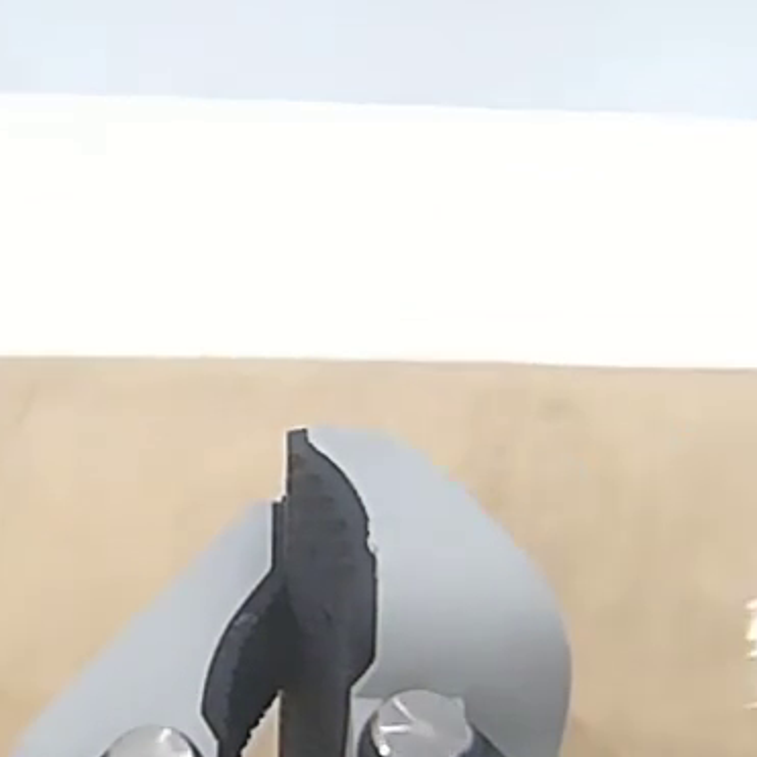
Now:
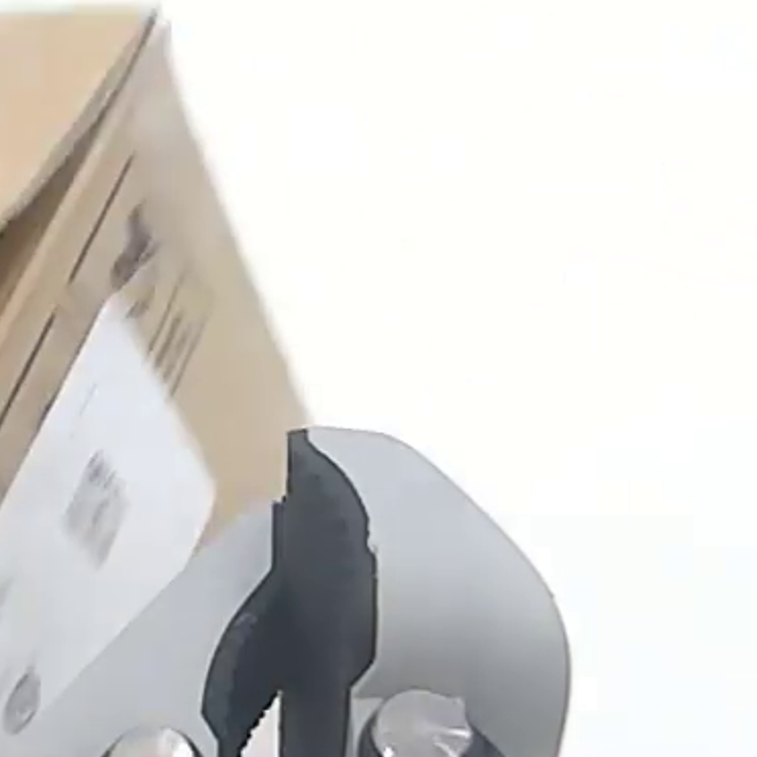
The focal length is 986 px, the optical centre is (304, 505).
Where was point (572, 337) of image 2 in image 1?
out of view
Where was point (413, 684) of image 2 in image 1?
moved
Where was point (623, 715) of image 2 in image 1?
out of view
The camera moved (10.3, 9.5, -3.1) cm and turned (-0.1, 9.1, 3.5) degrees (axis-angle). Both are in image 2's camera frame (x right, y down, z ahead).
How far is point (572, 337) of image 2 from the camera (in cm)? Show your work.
Match in image 1: out of view, so can't triangulate
Depth ≈ 32.5 cm
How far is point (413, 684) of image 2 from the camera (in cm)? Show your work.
Match in image 1: it moved, so can't triangulate
Depth ≈ 9.5 cm
